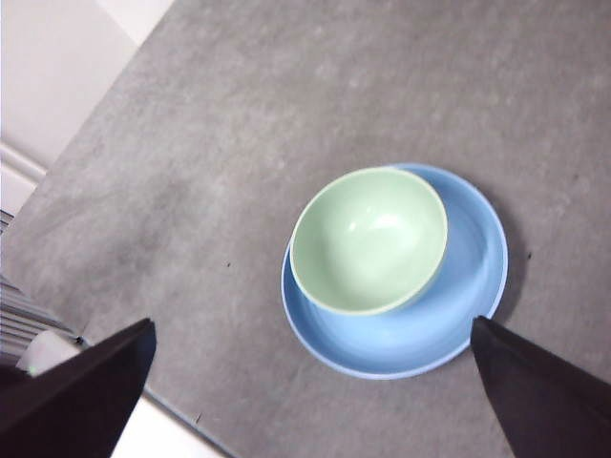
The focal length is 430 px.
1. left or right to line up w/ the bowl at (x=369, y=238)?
Right.
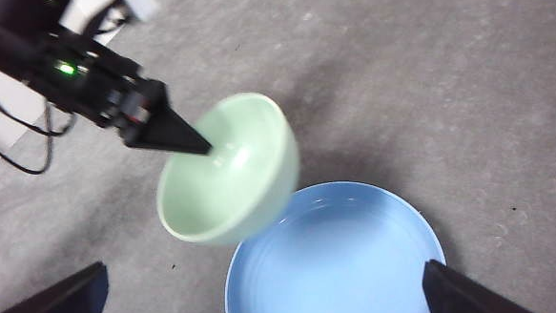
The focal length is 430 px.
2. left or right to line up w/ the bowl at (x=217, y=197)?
Left.
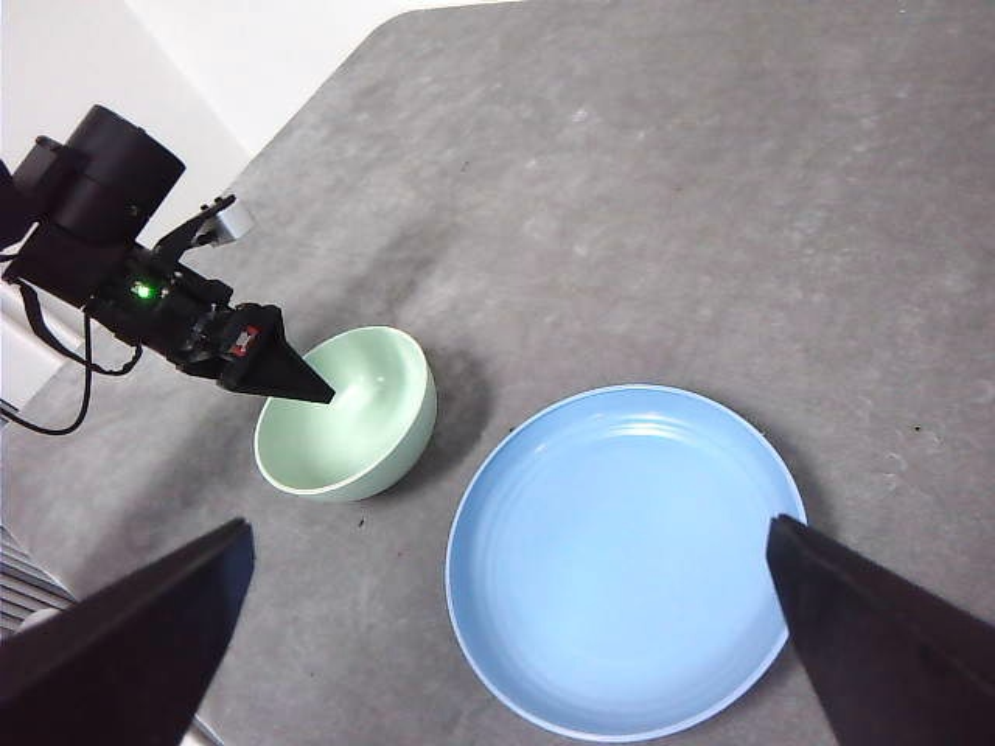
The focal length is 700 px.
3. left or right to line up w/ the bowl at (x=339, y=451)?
Left.
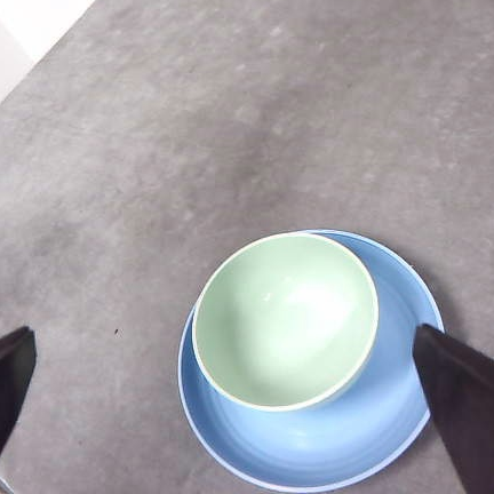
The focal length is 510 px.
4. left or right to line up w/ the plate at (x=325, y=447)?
Right.
